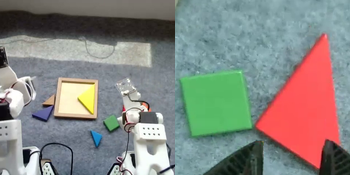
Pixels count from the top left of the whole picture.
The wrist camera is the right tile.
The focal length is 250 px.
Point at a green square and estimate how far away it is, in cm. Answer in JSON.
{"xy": [216, 102], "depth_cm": 14.5}
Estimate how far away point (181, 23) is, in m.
0.142
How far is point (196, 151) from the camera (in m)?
0.156
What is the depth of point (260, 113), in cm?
15.5
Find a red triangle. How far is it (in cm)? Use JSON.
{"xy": [306, 101], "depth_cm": 15.2}
